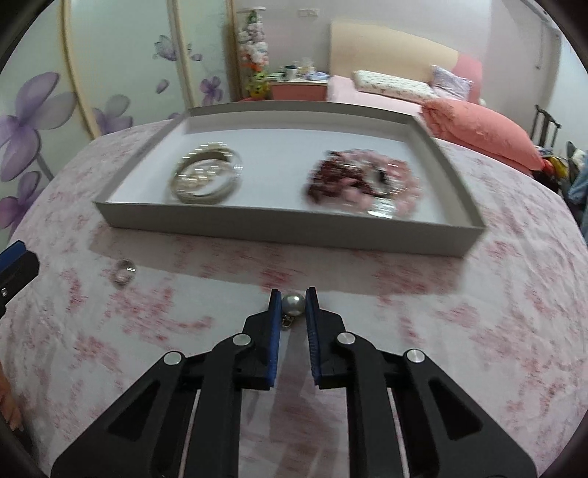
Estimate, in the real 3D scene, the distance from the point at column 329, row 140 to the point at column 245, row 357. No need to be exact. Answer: 24 cm
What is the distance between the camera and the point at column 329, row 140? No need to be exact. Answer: 25 cm
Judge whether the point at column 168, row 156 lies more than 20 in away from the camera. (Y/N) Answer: N
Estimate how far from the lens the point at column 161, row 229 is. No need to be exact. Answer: 16 cm
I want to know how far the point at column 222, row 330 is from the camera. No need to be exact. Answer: 12 cm
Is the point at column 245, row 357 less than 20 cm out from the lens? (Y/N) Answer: Y
